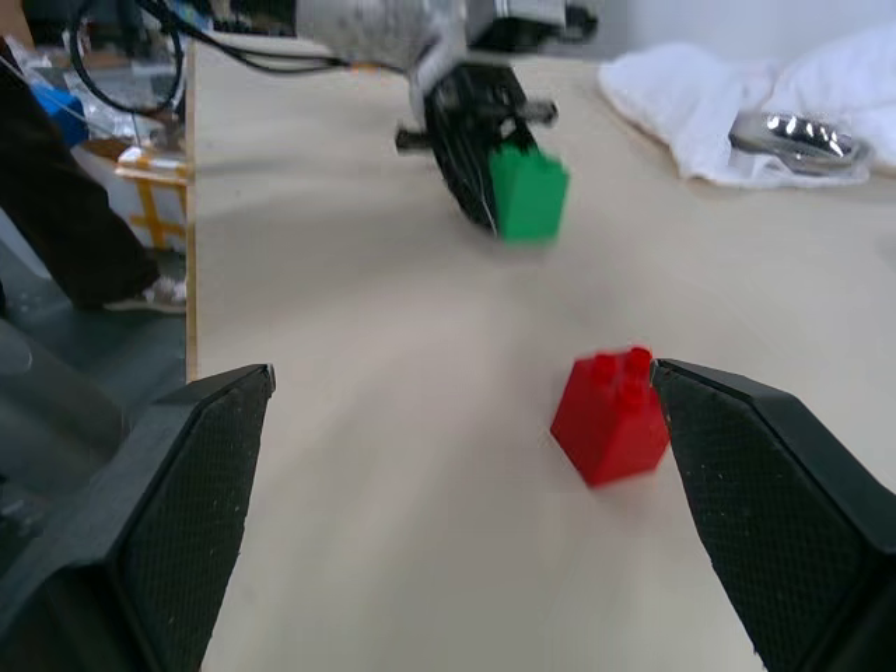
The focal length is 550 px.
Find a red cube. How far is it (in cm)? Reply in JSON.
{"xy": [611, 416], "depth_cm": 18.4}
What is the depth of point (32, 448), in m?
0.40
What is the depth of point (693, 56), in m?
0.61
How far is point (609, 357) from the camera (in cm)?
19.6
